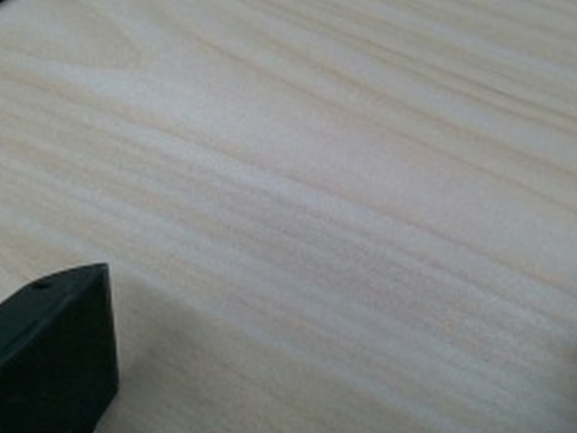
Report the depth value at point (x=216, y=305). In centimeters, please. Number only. 10.4
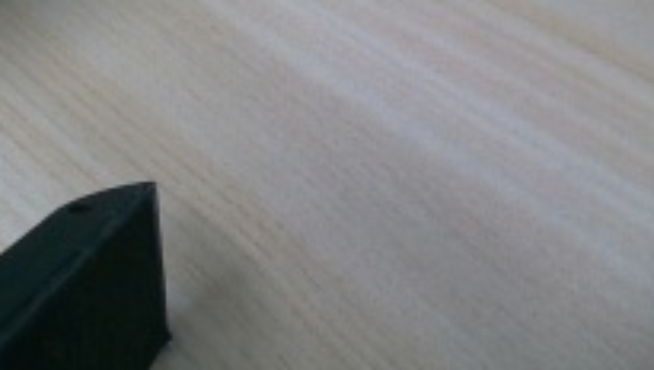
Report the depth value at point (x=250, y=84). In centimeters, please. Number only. 12.1
